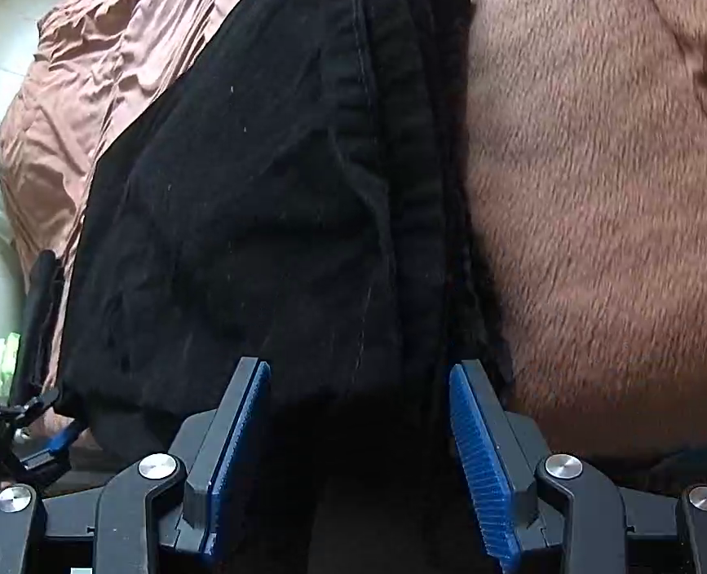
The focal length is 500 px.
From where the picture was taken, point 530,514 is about 2.9 inches away.
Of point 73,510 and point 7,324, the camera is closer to point 73,510.
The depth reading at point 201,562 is 2.6 inches.
